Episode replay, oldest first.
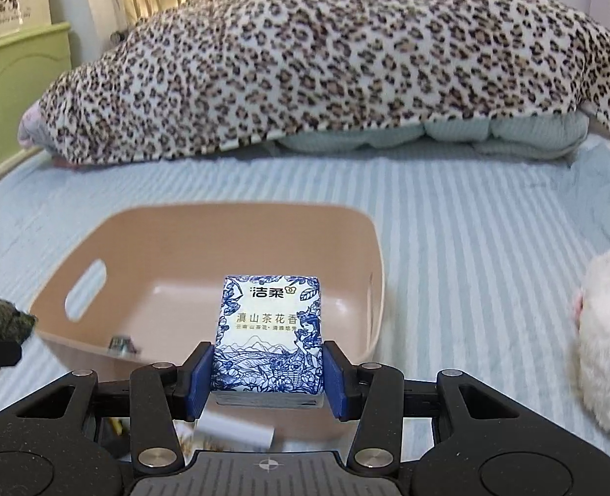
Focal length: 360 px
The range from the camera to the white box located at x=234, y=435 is 0.243 metres.
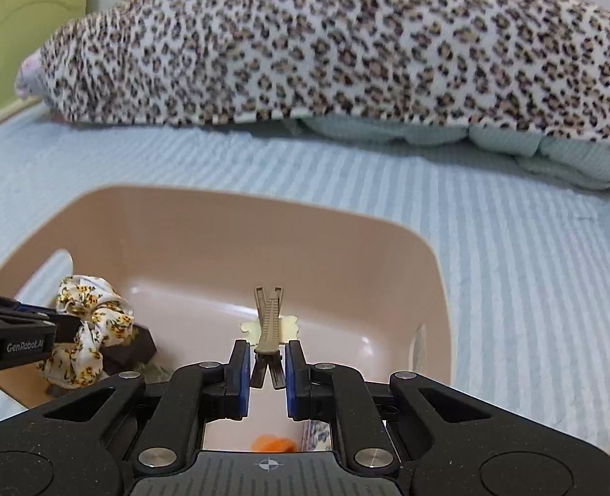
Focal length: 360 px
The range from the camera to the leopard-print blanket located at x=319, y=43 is 0.513 metres.
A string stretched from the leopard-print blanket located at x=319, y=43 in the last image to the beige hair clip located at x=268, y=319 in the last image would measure 0.511 metres.
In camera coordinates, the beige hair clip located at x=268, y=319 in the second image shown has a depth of 0.140 metres.
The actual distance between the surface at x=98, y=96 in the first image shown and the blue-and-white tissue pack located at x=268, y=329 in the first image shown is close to 0.869 metres.
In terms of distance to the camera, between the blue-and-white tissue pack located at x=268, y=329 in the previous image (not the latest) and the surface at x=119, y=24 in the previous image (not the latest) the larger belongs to the surface at x=119, y=24 in the previous image (not the latest).
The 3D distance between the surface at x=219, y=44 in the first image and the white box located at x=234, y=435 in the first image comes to 0.684 metres.
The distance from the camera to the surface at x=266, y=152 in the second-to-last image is 0.742 metres.
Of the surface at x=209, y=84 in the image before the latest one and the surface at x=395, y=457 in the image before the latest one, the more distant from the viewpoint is the surface at x=209, y=84 in the image before the latest one.
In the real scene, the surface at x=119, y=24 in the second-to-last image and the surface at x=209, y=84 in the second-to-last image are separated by 1.179 metres, point to point.
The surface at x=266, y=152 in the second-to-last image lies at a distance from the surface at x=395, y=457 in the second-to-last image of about 0.730 metres.
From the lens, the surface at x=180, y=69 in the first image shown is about 0.684 metres away.
